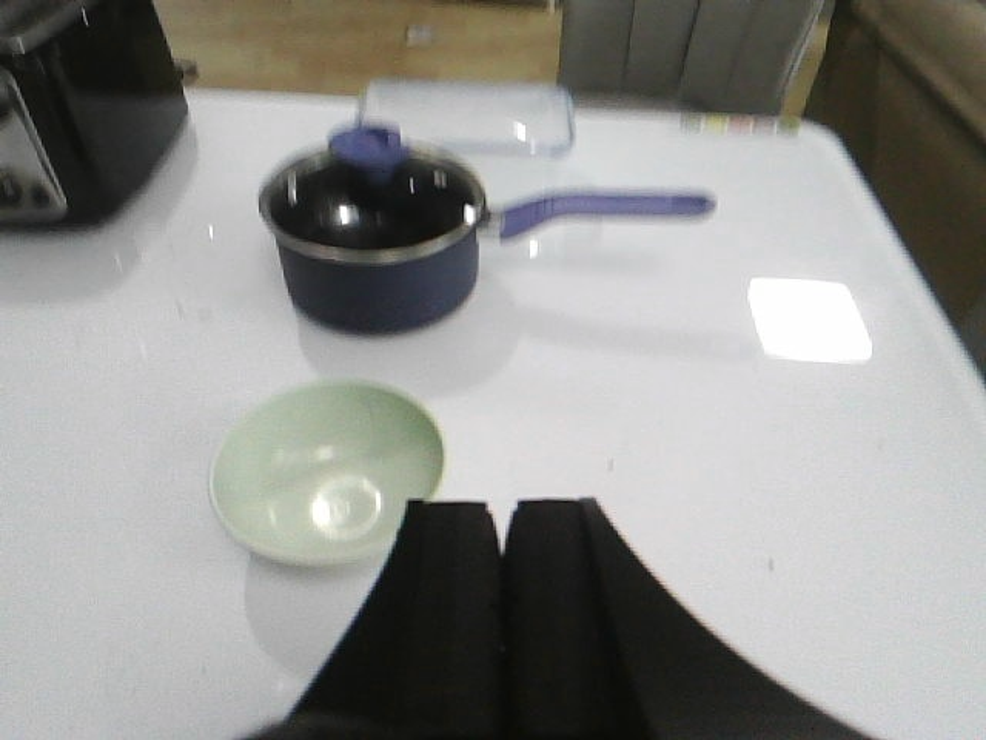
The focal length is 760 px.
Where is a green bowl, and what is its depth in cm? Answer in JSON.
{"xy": [319, 469], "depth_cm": 50.6}
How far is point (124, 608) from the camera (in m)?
0.430
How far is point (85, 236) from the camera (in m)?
0.675
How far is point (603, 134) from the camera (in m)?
0.848
